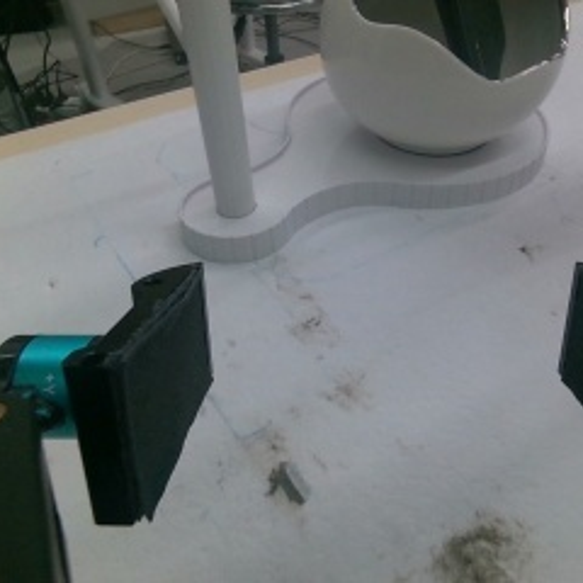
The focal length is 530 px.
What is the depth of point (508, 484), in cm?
18.0
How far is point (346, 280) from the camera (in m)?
0.252
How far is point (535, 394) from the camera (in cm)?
20.7
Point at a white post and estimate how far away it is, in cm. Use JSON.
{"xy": [217, 27], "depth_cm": 20.7}
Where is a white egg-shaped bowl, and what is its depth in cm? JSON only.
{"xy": [414, 93], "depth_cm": 25.8}
